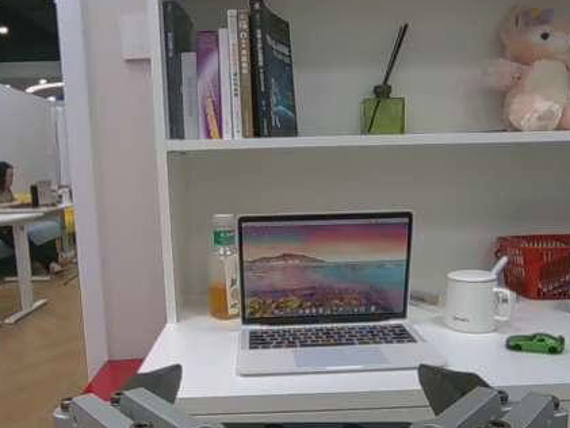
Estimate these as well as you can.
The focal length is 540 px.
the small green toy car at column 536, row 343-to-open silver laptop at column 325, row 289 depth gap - 128 mm
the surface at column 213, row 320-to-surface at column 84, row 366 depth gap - 1528 mm
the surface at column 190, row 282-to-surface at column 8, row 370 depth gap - 1566 mm
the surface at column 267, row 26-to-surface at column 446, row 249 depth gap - 210 mm
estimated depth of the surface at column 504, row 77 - 1140 mm
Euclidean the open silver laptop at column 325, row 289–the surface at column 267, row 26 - 519 mm
